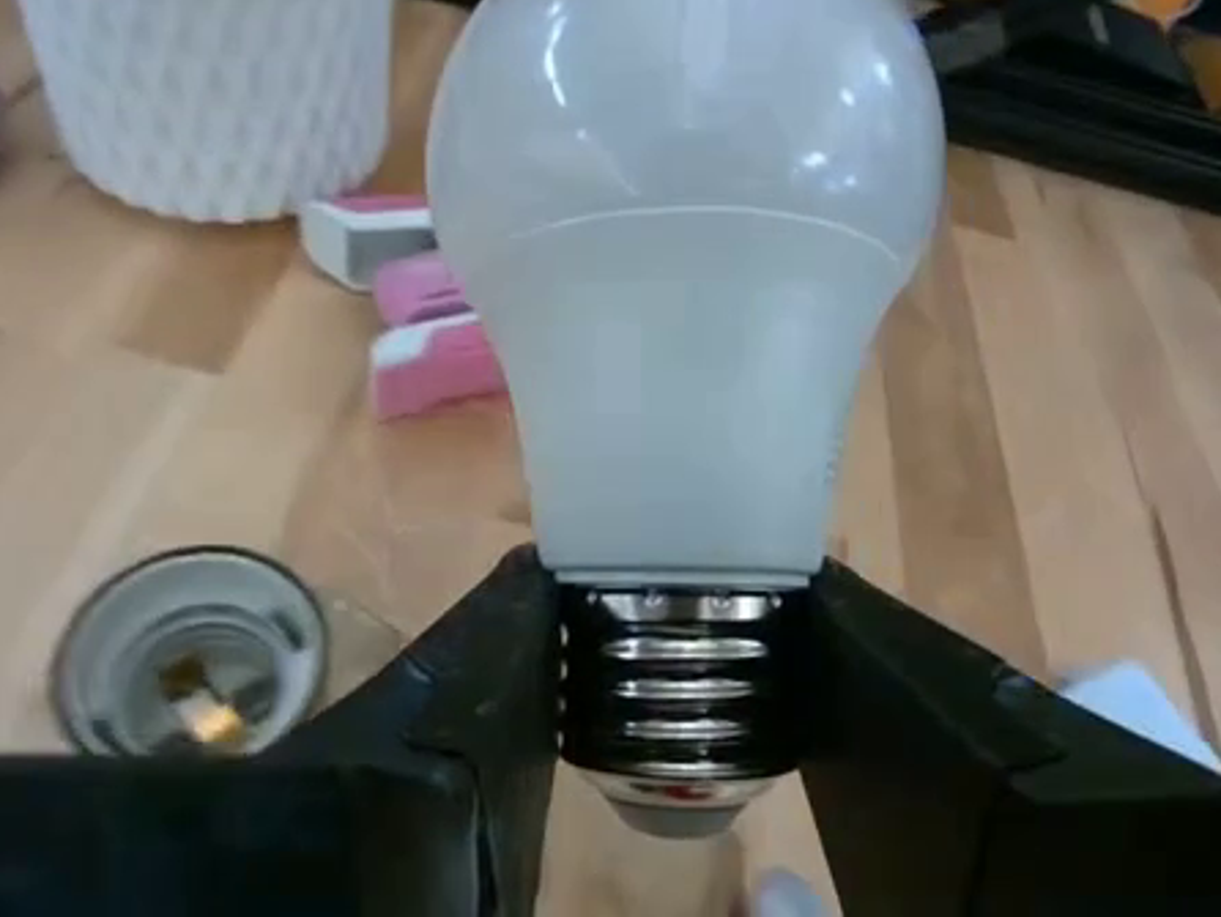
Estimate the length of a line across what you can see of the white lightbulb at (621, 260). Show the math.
Physical size ~ 5.0 cm
Opposite edges: (450, 260), (915, 260)
Size in the image = 915 - 450 = 465 px
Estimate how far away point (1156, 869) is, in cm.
4.3
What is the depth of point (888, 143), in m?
0.084
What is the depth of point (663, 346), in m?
0.086
